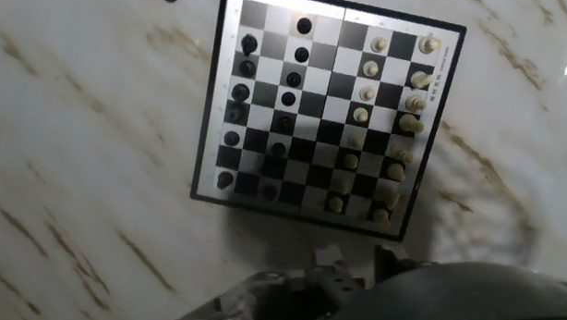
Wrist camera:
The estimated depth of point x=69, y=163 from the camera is 42.5 centimetres.
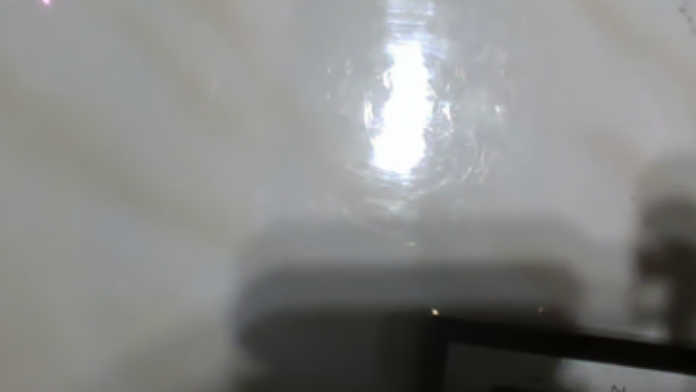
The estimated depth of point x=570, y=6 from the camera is 24.0 centimetres.
